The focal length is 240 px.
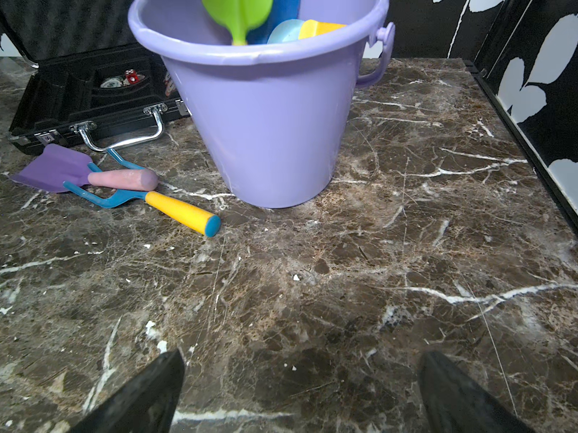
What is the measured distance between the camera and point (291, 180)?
266 mm

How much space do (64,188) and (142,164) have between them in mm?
98

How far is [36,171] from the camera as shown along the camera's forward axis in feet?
1.15

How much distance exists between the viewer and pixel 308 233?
0.940ft

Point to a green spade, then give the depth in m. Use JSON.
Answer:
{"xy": [236, 15], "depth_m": 0.252}

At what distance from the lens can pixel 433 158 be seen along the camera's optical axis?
0.35 metres

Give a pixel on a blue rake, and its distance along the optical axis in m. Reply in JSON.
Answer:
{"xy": [118, 196], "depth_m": 0.323}

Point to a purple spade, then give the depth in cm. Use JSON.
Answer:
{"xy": [56, 169], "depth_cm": 35.6}

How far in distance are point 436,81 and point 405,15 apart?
15.0cm

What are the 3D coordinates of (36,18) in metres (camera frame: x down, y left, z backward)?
(-0.318, 0.434, -0.444)

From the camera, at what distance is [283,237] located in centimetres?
28.6

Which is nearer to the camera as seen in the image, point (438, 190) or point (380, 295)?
point (380, 295)

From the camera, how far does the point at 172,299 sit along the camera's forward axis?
0.25m

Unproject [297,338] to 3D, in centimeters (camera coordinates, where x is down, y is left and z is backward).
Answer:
(10.7, -0.8, -22.4)

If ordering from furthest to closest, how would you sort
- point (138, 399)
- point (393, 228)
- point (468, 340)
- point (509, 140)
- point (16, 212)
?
point (509, 140), point (16, 212), point (393, 228), point (468, 340), point (138, 399)

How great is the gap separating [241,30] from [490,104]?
440mm

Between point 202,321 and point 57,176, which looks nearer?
point 202,321

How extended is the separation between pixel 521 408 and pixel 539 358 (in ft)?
0.15

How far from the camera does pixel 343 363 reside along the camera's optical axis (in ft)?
0.69

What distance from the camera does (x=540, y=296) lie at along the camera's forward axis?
0.759 feet
